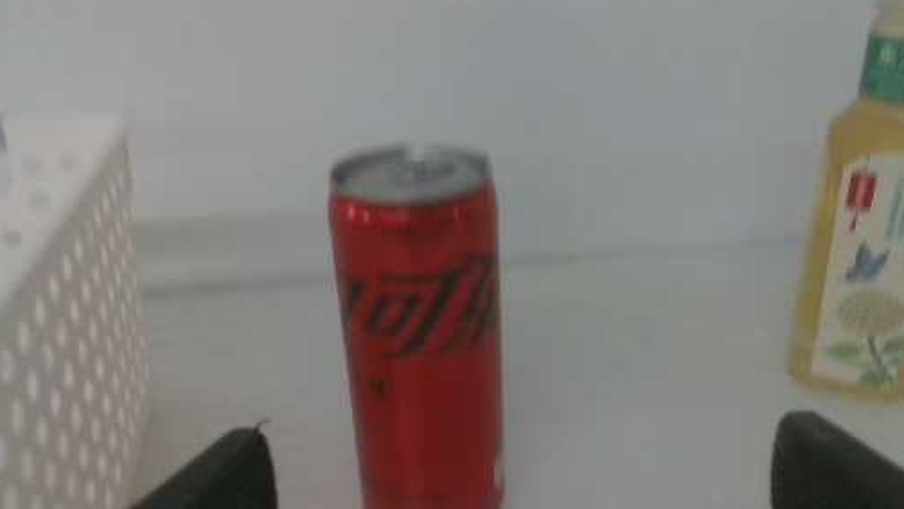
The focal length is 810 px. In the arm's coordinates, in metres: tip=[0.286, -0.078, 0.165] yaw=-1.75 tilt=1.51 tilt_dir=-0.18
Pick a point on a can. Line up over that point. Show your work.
Can: pixel (421, 371)
Spot straight below the gripper: below the image
Error right in the image: about -0.026 m
Error up in the image: about 0.131 m
Image right, in the arm's axes = (cos(yaw), sin(yaw)) = (cos(-1.75), sin(-1.75)) = (-0.178, -0.984)
Image up, in the arm's axes = (-sin(yaw), cos(yaw)) = (0.984, -0.178)
Move = error right * image right + error up * image up = -0.026 * (-0.178, -0.984) + 0.131 * (0.984, -0.178) = (0.134, 0.002) m
New position = tip + move = (0.286, -0.078) + (0.134, 0.002) = (0.420, -0.076) m
Distance to move = sqrt(0.134^2 + 0.002^2) = 0.134 m
Lined up already (within 0.02 m)? 0.134 >= 0.02, so no
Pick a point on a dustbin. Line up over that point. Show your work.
Dustbin: pixel (20, 344)
Spot straight below the gripper: below the image
Error right in the image: about -0.134 m
Error up in the image: about 0.104 m
Image right, in the arm's axes = (cos(yaw), sin(yaw)) = (cos(-1.75), sin(-1.75)) = (-0.178, -0.984)
Image up, in the arm's axes = (-sin(yaw), cos(yaw)) = (0.984, -0.178)
Move = error right * image right + error up * image up = -0.134 * (-0.178, -0.984) + 0.104 * (0.984, -0.178) = (0.126, 0.113) m
New position = tip + move = (0.286, -0.078) + (0.126, 0.113) = (0.412, 0.035) m
Distance to move = sqrt(0.126^2 + 0.113^2) = 0.169 m
Lined up already (within 0.02 m)? 0.169 >= 0.02, so no
